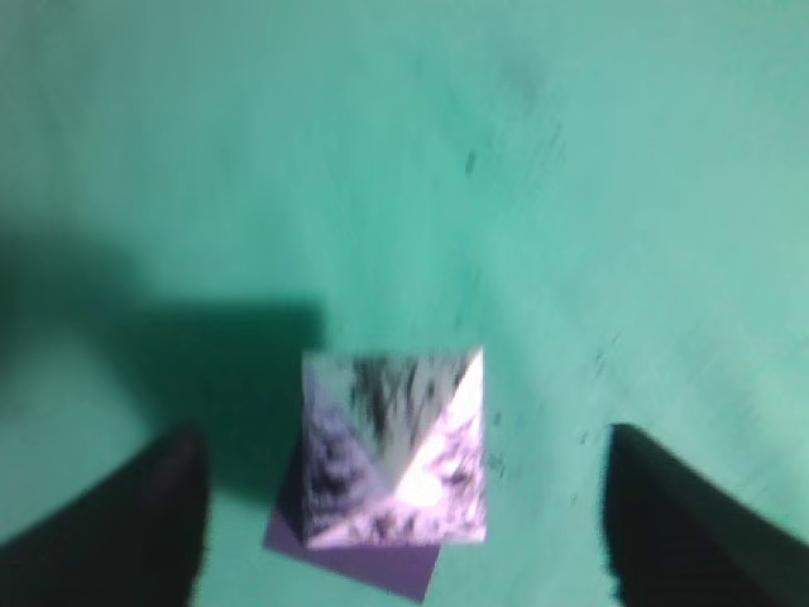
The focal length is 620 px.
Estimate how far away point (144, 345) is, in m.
0.26
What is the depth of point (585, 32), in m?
0.28
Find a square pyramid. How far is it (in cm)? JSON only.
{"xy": [392, 423], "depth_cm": 17.8}
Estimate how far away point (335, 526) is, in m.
0.18
